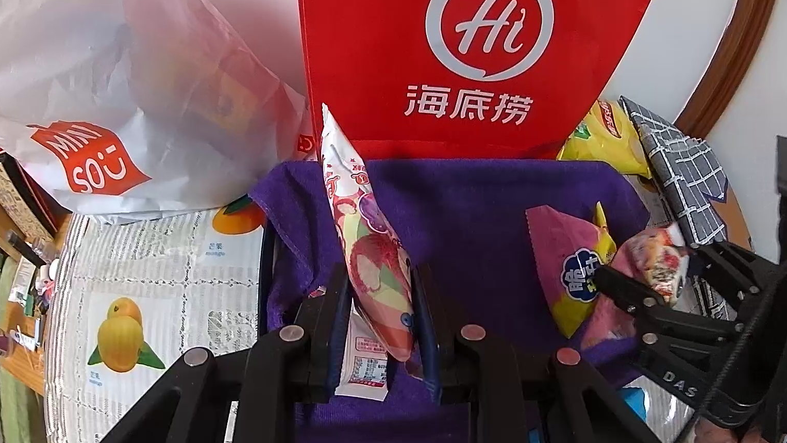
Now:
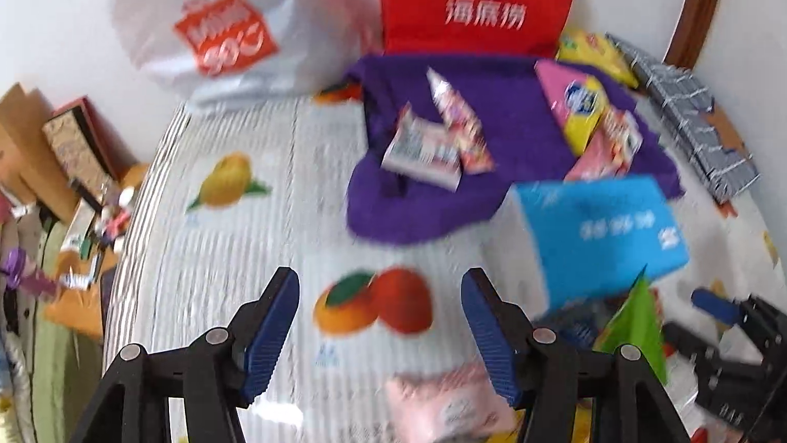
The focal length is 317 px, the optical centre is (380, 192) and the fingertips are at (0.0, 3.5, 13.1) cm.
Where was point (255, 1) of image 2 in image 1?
[97, 122]
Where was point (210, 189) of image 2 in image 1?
[105, 343]
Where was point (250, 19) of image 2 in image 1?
[104, 139]
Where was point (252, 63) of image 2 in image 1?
[123, 189]
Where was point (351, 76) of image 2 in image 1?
[256, 200]
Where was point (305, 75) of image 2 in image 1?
[197, 196]
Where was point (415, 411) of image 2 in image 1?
out of view
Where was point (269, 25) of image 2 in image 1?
[126, 149]
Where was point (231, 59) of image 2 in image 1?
[100, 182]
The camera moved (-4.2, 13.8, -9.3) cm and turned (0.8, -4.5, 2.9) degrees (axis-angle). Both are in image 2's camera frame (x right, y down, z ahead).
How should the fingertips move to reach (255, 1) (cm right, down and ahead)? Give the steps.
Match in image 1: (97, 122)
Lens distortion: too large to triangulate
Depth by eye ≈ 22.9 cm
Right of the camera ≈ -11.0 cm
Down from the camera ≈ -16.9 cm
From the fingertips = (right, down, depth) - fingertips = (-11.0, -16.9, 22.9) - (0.0, 3.5, 13.1) = (-11.0, -20.4, 9.8) cm
Between the fingers? no
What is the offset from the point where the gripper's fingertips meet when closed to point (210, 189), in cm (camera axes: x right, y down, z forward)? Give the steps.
Match in image 1: (105, 343)
Lens distortion: too large to triangulate
Depth by eye ≈ 27.2 cm
Right of the camera ≈ -16.2 cm
Down from the camera ≈ -0.3 cm
From the fingertips = (right, down, depth) - fingertips = (-16.2, -0.3, 27.2) - (0.0, 3.5, 13.1) = (-16.2, -3.8, 14.1) cm
Between the fingers? no
